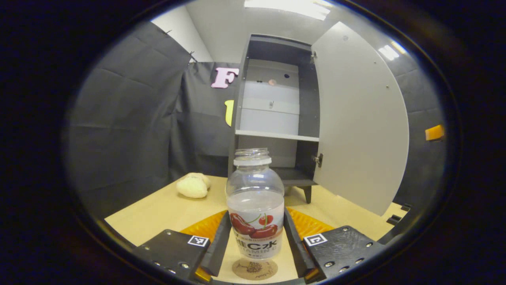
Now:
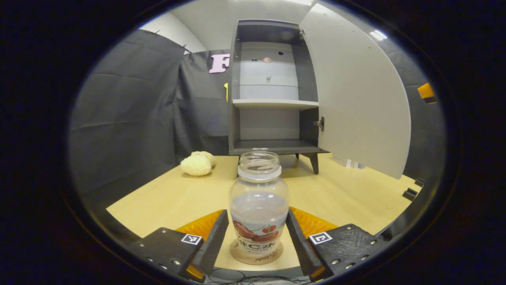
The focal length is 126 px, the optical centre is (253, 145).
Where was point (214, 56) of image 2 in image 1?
[219, 69]
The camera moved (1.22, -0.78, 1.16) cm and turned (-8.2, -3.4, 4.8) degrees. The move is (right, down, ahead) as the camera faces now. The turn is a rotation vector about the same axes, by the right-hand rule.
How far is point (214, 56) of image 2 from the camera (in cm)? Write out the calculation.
Match in image 1: (219, 69)
Lens distortion: too large to triangulate
Estimated depth ≈ 111.0 cm
